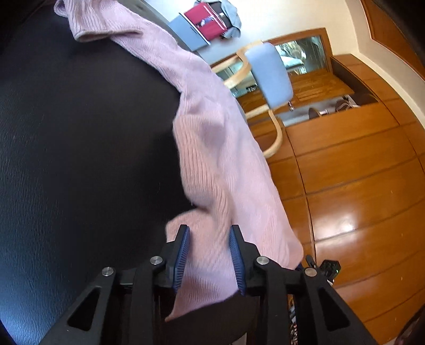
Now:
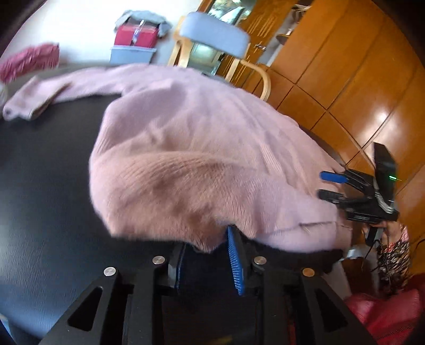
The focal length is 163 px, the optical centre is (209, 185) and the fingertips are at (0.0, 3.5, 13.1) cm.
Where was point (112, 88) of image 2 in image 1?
[175, 79]
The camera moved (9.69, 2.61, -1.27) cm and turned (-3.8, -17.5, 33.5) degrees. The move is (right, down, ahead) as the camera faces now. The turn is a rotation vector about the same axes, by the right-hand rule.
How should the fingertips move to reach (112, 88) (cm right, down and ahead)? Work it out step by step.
In image 1: (175, 79)
Lens distortion: too large to triangulate
Estimated depth ≈ 19.6 cm
Right of the camera ≈ -15.8 cm
Down from the camera ≈ -15.8 cm
From the fingertips = (right, down, depth) − fingertips = (-15.8, -15.8, 19.6) − (0.0, 3.5, 13.1) = (-15.8, -19.3, 6.5) cm
If I closed now, would that point be between the fingertips? no
